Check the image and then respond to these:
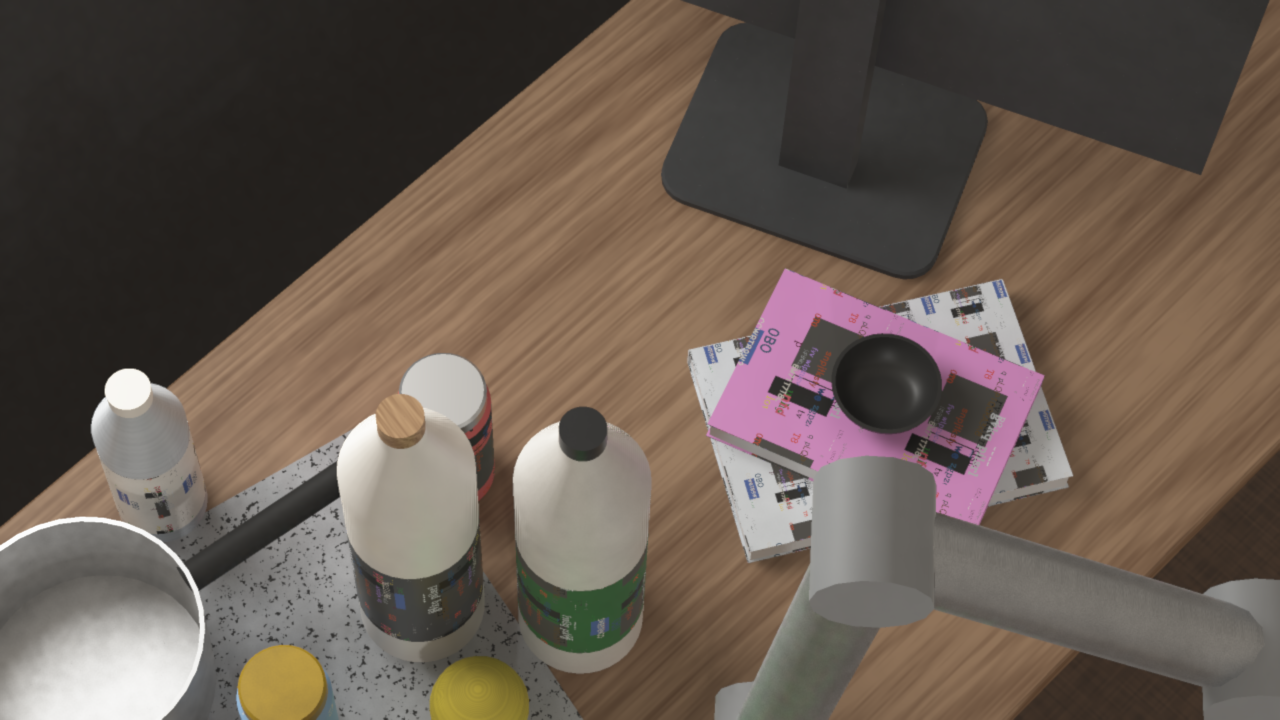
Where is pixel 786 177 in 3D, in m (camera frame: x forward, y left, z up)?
(2.197, -0.111, 0.139)

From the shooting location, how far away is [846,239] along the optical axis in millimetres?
2174

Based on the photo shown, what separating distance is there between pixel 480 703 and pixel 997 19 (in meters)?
0.583

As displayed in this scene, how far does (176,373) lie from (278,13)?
1.428 feet

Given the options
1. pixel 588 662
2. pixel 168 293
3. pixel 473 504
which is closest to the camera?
pixel 473 504

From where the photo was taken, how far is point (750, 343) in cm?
209.8

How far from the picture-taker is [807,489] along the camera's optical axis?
207.0 centimetres

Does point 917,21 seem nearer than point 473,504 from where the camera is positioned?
No

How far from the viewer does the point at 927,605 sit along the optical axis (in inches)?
58.68

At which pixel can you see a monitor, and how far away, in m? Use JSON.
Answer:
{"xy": [923, 134], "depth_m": 2.217}

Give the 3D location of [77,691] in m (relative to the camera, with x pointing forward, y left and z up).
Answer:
(2.007, 0.390, -0.230)

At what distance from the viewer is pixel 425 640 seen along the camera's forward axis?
1.989m

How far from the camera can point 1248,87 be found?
2.254 m

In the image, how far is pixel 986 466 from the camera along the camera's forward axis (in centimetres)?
205.9

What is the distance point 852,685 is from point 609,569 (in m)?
0.252

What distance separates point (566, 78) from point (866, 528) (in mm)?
841

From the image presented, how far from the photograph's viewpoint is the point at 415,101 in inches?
101.38

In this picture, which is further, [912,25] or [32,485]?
[32,485]
